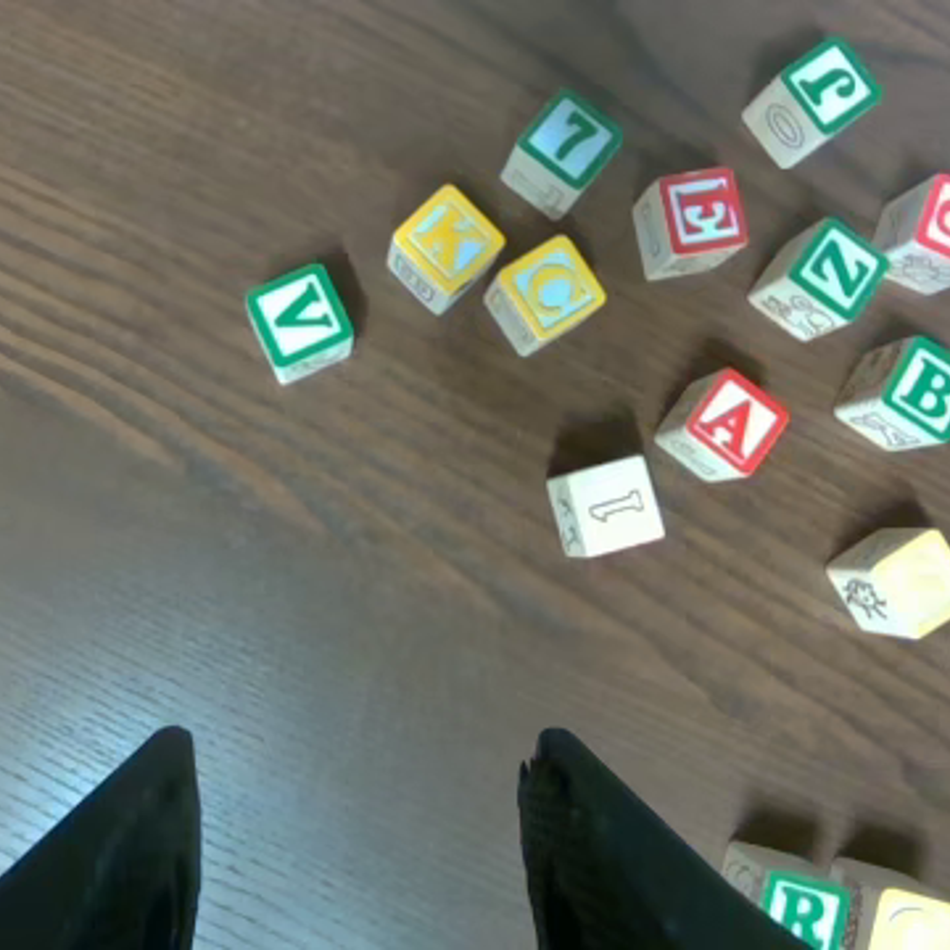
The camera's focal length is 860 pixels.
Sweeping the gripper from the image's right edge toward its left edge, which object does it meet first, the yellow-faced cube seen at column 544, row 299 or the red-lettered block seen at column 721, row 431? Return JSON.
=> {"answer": "the red-lettered block"}
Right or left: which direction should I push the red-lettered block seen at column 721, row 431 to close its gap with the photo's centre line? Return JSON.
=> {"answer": "left"}
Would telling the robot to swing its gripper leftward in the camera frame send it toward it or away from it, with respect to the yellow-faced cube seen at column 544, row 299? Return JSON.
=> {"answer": "away from it"}
